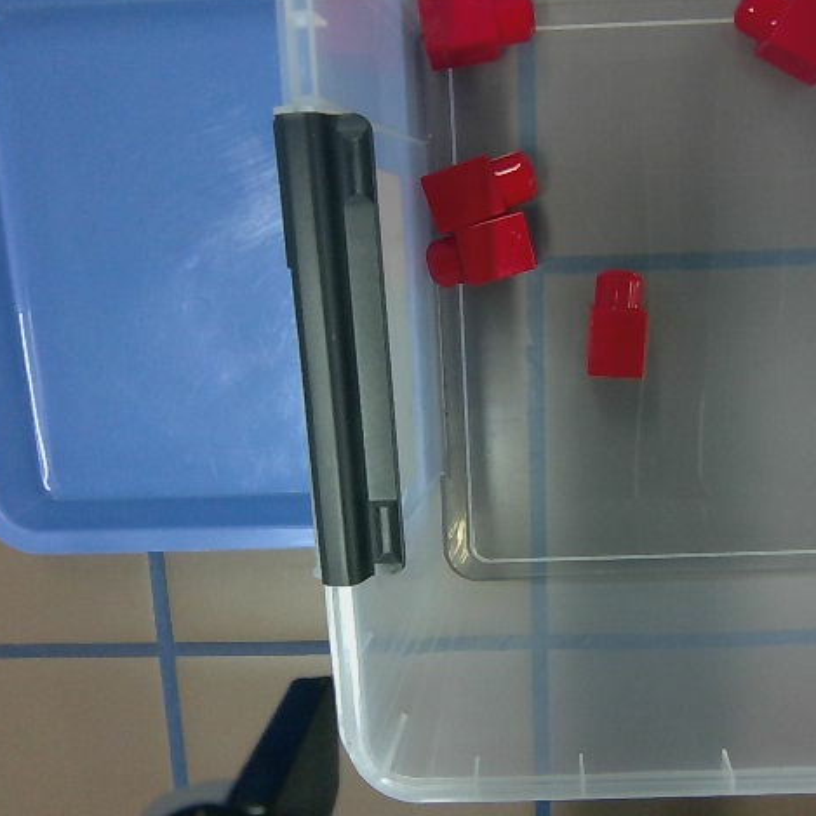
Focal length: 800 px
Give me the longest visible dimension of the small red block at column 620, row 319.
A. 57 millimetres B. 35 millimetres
A. 57 millimetres
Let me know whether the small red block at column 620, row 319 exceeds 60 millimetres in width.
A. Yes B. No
B. No
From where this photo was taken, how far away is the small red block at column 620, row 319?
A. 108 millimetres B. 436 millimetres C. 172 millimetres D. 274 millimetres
B. 436 millimetres
